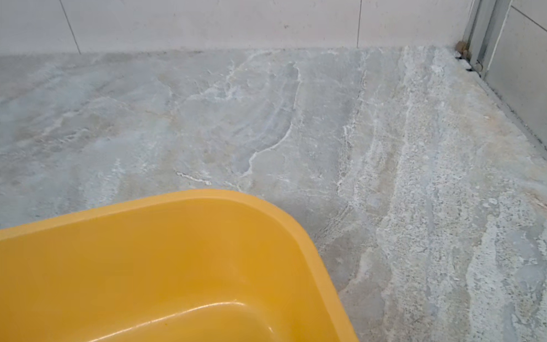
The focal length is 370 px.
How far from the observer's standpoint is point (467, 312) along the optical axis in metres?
0.185

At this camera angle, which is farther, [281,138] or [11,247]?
[281,138]

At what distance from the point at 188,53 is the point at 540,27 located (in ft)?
1.226

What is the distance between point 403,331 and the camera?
0.594 ft

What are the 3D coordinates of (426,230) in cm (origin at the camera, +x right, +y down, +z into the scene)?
(10.1, 3.8, 22.8)

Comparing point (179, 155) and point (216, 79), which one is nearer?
point (179, 155)

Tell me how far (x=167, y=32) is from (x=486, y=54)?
15.08 inches

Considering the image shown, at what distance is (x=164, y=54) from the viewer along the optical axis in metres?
0.417

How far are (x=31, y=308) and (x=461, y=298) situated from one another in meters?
0.206

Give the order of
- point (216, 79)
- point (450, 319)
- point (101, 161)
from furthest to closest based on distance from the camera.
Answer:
1. point (216, 79)
2. point (101, 161)
3. point (450, 319)

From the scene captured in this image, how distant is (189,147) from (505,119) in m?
0.278

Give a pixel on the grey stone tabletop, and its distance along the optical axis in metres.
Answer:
[462, 235], 0.223 metres

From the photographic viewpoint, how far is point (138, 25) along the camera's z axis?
0.441 m

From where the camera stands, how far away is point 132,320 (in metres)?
0.191

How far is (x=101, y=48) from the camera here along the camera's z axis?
1.490 ft

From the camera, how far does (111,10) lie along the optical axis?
432 millimetres

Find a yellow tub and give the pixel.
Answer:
(91, 293)

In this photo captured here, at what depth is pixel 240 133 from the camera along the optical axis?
0.314 meters

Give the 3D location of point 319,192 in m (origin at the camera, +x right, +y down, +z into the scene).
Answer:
(0.034, 0.015, 0.259)
